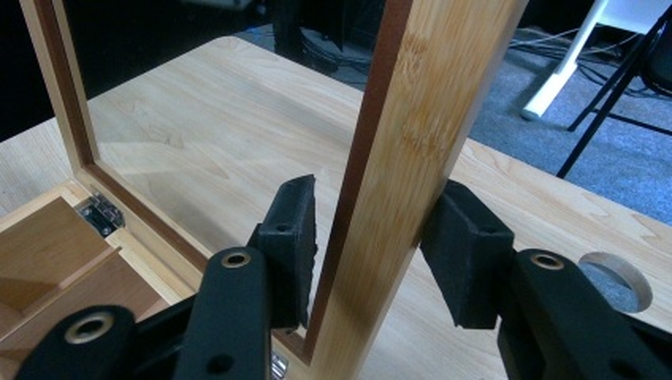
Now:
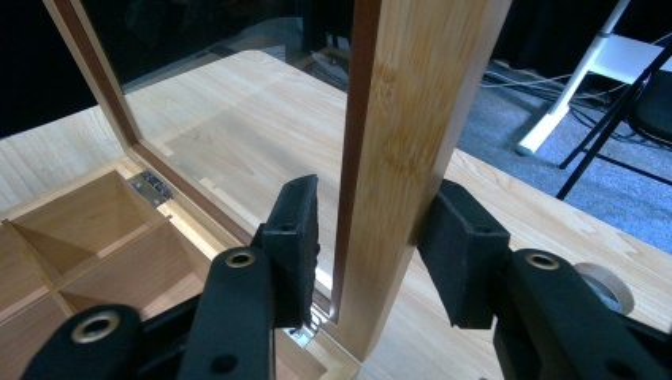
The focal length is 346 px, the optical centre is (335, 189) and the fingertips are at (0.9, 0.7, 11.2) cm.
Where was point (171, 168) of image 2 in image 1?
[127, 189]
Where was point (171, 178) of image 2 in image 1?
[127, 200]
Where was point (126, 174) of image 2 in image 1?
[72, 201]
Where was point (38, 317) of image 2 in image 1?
out of view
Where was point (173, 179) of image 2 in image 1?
[129, 202]
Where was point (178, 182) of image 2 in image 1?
[134, 205]
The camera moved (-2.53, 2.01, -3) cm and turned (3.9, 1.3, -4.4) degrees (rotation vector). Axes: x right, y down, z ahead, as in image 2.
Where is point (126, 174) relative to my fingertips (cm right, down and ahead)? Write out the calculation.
Same point in image 1: (72, 201)
Lens distortion: small
Corrected for the turn = (72, 201) rotated by (-3.9, -1.3, 4.4) degrees = (58, 204)
Disparity in x = 58 - 126 = -68 px
Pixels from centre = 58 - 335 = -277 px
Depth = (focal length · move right - pixels from centre · move ahead) / disparity = (346 · (-2.53) - (-277) · (-3)) / (-68) = (-875.38 - 831) / (-68) = -1706.38 / (-68) = 25.1 cm
Right of the camera ≈ -15.4 cm
Down from the camera ≈ -1.1 cm
From the fingertips = (right, down, depth) - fingertips = (-15.4, -1.1, 25.1) - (0.9, 0.7, 11.2) = (-16.3, -1.8, 13.9) cm
Between the fingers? no
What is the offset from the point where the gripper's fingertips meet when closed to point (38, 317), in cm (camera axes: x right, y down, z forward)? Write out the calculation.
Same point in image 1: out of view, so can't triangulate
Depth by eye ≈ 18.4 cm
Right of the camera ≈ -16.0 cm
Down from the camera ≈ 6.9 cm
From the fingertips = (right, down, depth) - fingertips = (-16.0, 6.9, 18.4) - (0.9, 0.7, 11.2) = (-16.9, 6.2, 7.2) cm
Between the fingers? no
